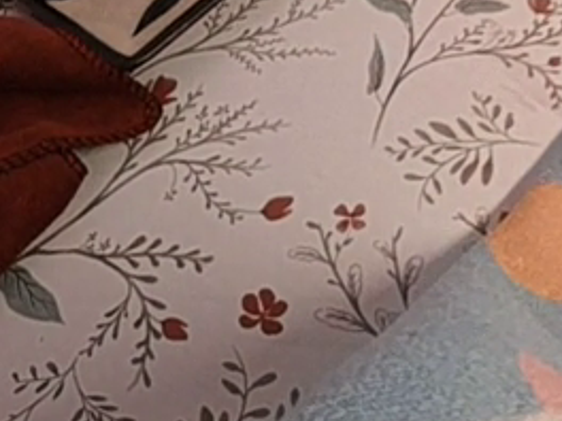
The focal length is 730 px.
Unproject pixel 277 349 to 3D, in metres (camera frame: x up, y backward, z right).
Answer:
(-0.046, -0.238, -0.001)

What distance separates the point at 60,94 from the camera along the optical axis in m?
0.29

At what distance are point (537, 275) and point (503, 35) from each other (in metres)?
0.10

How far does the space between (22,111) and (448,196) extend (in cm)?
17.1

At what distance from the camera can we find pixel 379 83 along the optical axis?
27.9 cm

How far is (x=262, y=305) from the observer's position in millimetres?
245

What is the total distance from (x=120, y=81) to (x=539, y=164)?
16.4 centimetres

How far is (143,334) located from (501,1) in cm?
19.8

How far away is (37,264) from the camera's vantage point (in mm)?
263

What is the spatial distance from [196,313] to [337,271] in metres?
0.05

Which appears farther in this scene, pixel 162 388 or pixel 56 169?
pixel 56 169

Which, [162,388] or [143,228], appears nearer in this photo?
[162,388]

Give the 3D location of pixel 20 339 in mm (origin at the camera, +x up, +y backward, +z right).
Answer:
(-47, -251, -95)

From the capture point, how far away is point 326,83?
28.2cm

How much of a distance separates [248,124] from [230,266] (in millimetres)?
59

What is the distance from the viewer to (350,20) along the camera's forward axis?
295 mm

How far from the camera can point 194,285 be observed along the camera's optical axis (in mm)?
252

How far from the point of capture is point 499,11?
28.7cm

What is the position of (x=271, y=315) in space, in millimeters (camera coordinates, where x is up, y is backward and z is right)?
(-35, -244, -3)

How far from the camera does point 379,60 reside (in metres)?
0.28
